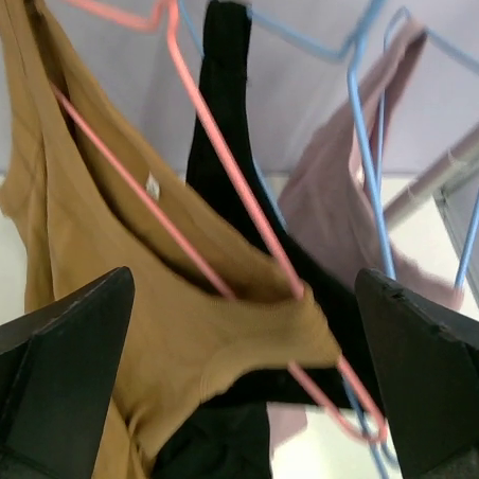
Tell me the along-axis distance from the gripper's tips to the tan garment at (81,222). I need it in m. Roughly is fine.
Answer: About 0.11 meters.
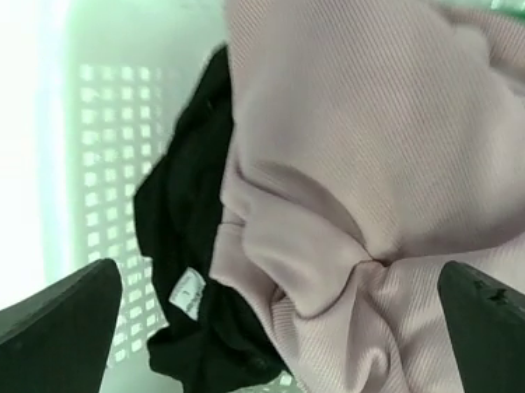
Tell me the along-axis distance from the gripper's tips to the white basket at (136,30). I need it in m. Roughly is fine.
Answer: About 0.17 meters.
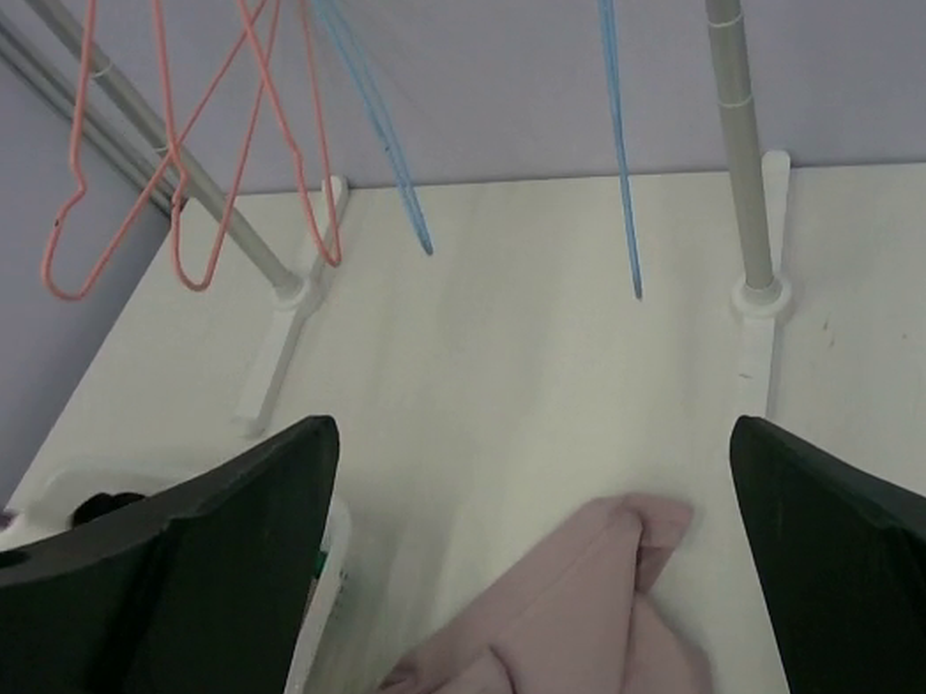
Tell me the along-axis distance from the gripper's tips to the tan garment at (562,663). I need it in m. Roughly is fine.
Answer: About 0.07 meters.
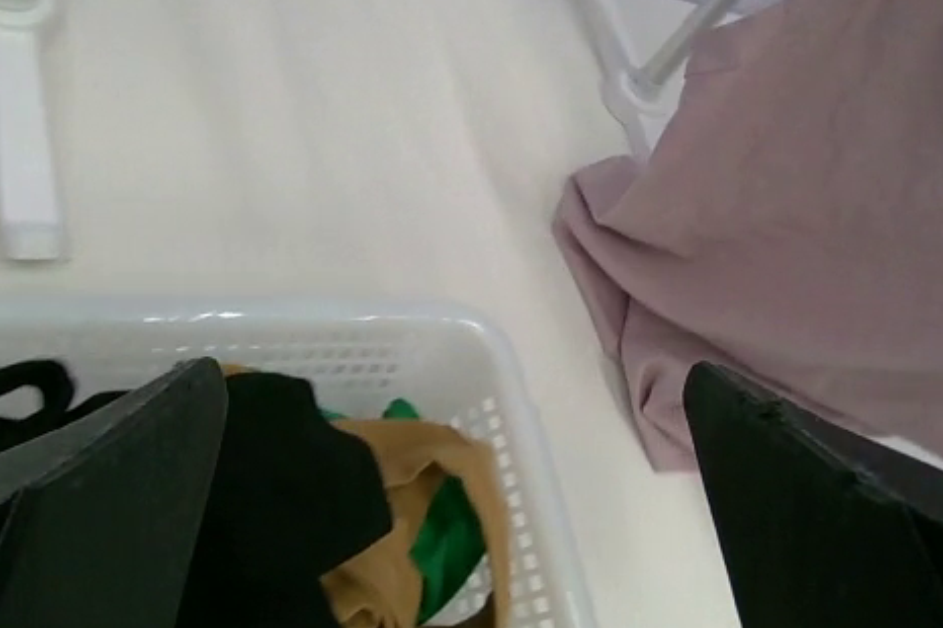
Tell me the along-axis distance from the gripper's tips to the tan garment at (375,590). I need it in m. Roughly is fine.
Answer: About 0.03 meters.
